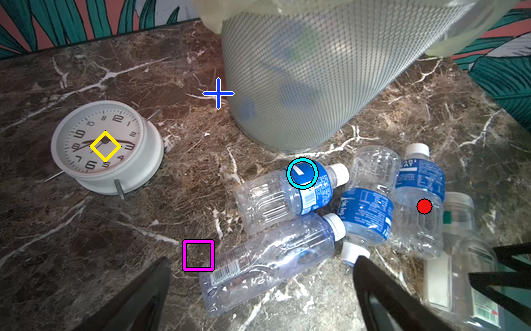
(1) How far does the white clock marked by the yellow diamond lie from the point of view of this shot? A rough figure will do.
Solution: Approx. 235 millimeters.
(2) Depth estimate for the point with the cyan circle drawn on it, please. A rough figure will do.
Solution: Approx. 238 millimeters.
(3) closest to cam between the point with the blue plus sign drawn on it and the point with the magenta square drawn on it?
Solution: The point with the magenta square drawn on it.
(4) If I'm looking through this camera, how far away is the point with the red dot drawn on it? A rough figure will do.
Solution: Approx. 251 millimeters.
